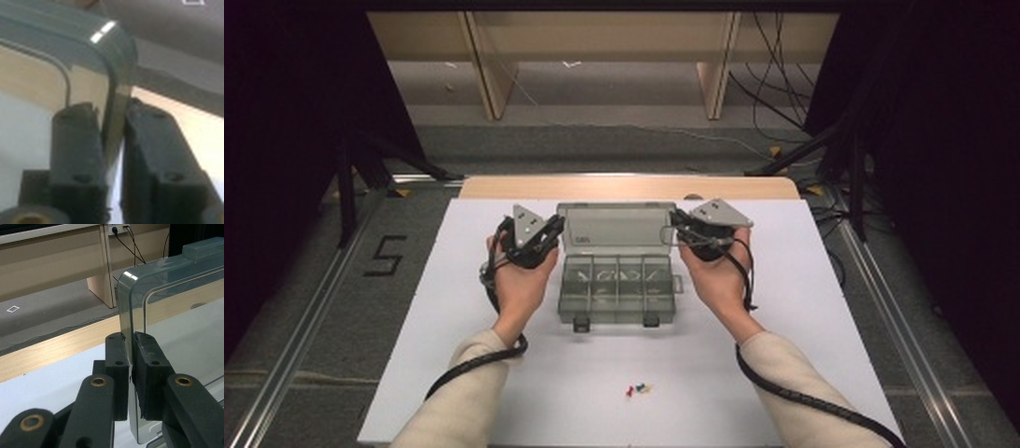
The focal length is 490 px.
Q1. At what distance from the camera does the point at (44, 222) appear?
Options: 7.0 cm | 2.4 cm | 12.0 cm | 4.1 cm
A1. 7.0 cm

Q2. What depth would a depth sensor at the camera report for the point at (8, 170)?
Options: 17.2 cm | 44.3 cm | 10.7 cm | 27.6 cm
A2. 17.2 cm

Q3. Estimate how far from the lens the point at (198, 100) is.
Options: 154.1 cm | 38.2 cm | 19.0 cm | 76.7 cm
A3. 154.1 cm

